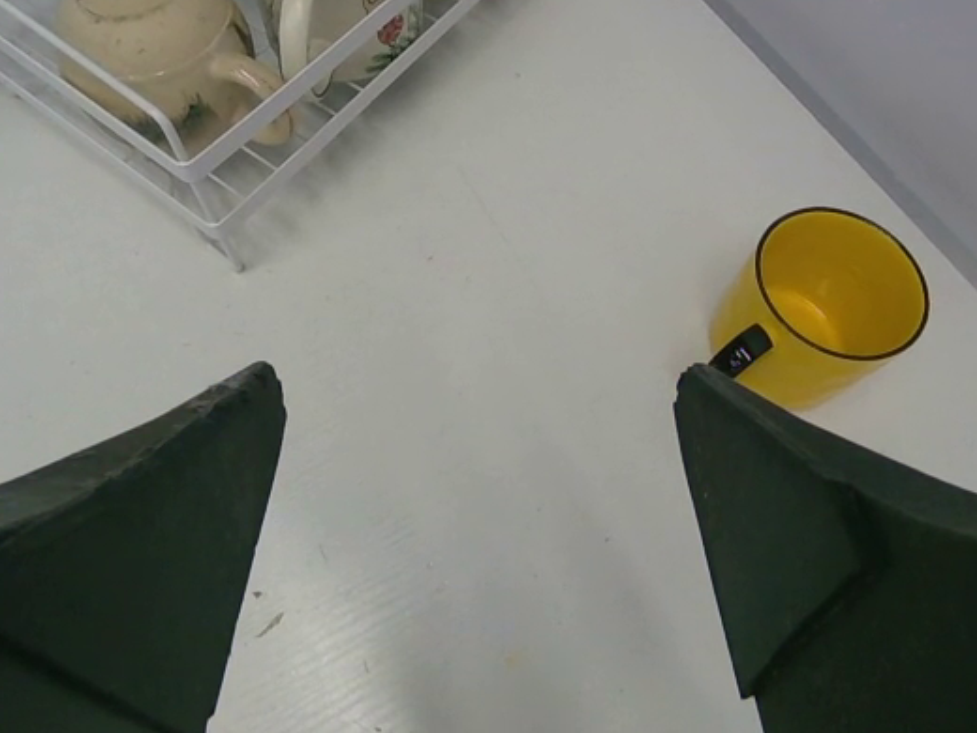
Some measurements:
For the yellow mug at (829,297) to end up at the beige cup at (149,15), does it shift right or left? Left
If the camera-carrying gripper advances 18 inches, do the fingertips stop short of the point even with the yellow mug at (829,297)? No
